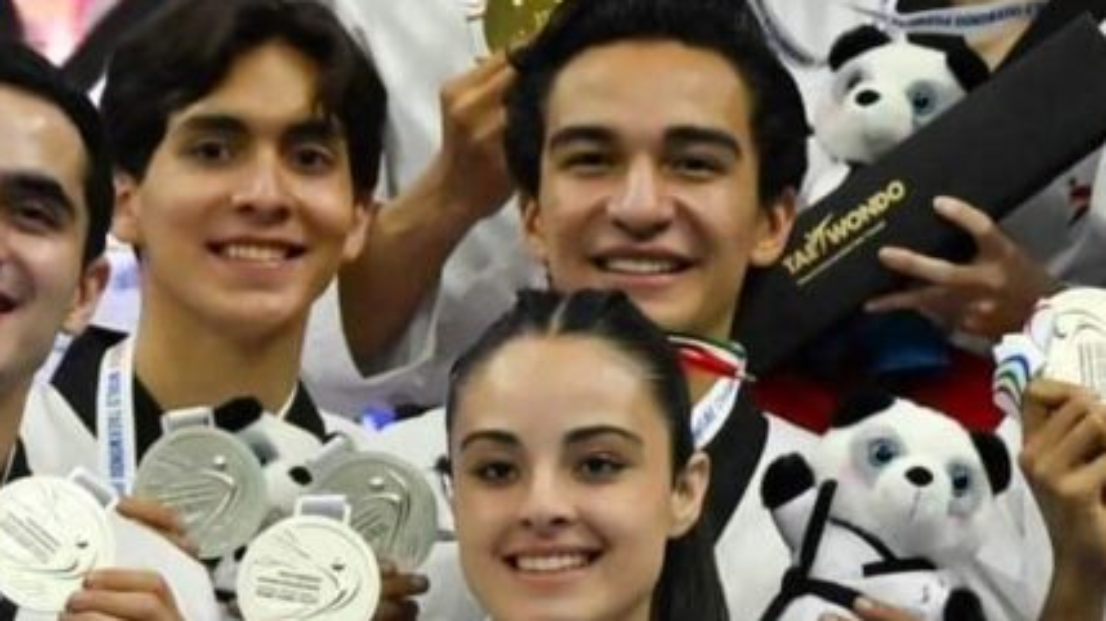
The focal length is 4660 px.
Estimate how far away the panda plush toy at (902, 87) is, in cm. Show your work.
Endpoints: (827, 73), (988, 73)
True size ≈ 19.0 cm
Size in pixels = 988 - 827 = 161 px
Depth = focal length · true size / size in pixels = 4660 · 19.0 / 161 = 549.9 cm
